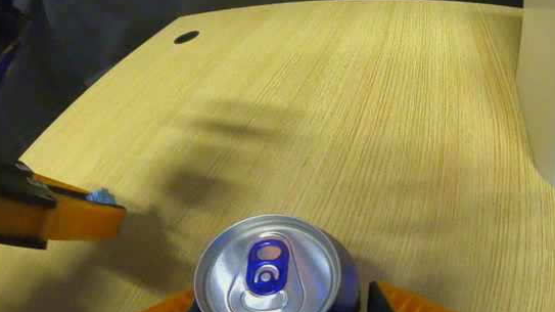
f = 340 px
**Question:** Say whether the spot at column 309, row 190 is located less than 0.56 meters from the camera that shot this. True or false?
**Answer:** True.

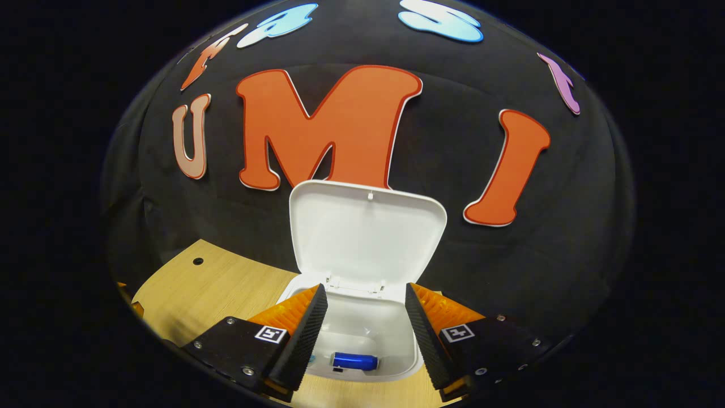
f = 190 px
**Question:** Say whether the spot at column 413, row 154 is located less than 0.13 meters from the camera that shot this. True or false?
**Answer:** False.

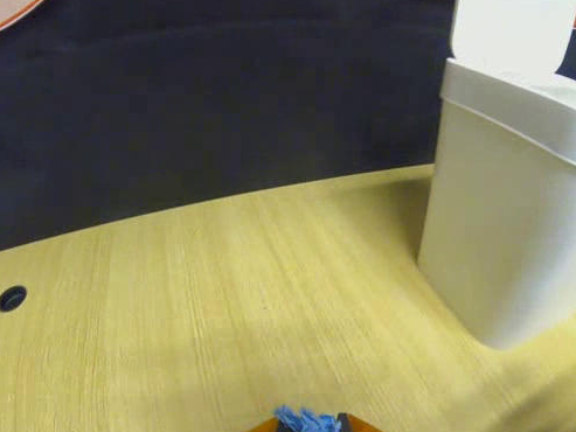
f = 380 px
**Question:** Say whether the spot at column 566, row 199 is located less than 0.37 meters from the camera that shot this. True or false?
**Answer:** True.

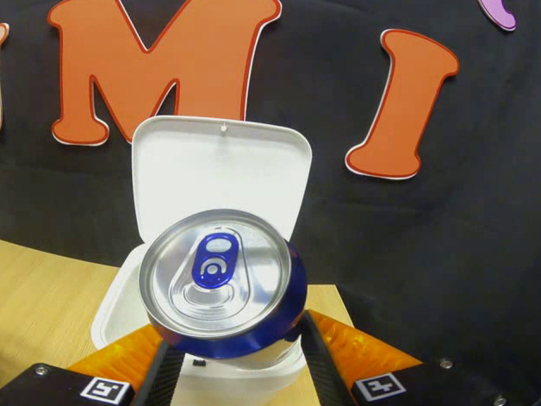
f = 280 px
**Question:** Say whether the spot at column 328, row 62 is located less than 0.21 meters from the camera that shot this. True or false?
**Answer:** False.

